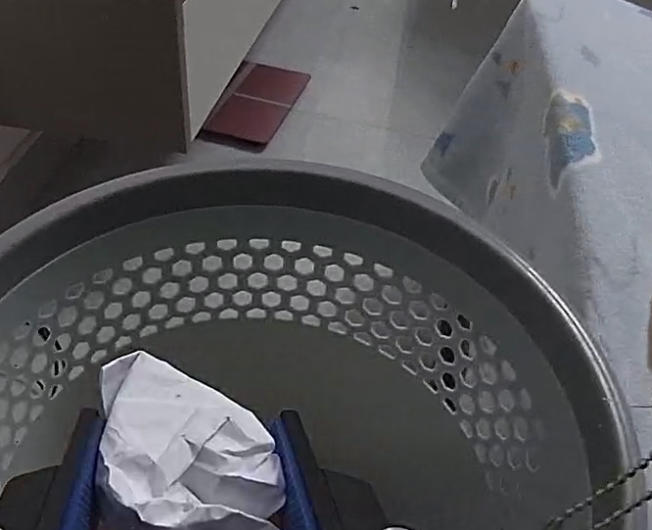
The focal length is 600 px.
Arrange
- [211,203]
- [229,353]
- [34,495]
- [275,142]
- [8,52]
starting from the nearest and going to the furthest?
[34,495] → [211,203] → [229,353] → [8,52] → [275,142]

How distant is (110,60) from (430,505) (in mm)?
549

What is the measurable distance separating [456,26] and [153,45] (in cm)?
109.7

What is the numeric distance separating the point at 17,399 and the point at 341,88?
3.381ft

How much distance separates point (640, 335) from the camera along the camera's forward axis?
0.241m

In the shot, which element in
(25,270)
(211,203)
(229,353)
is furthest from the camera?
(229,353)

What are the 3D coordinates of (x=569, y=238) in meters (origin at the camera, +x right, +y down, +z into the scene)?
(0.128, -0.014, 0.295)

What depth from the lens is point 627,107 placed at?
1.236 feet

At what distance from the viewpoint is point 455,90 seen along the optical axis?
1227 millimetres

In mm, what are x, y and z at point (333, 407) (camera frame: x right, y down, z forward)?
(6, 77, 325)

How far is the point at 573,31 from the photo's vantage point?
0.453 metres

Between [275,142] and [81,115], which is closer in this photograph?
[81,115]

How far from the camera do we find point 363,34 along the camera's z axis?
1347 mm

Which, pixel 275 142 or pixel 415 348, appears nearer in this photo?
pixel 415 348

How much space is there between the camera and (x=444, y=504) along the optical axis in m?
0.287

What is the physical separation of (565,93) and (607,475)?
273 mm

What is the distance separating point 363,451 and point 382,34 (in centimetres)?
122.6

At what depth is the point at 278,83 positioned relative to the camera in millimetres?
1130

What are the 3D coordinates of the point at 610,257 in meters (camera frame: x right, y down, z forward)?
(0.140, -0.004, 0.271)

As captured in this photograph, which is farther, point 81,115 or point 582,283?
point 81,115

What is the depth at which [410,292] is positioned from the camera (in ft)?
0.877

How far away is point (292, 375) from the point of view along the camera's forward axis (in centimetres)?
31.9

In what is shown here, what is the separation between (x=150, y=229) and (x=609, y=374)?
0.195 metres
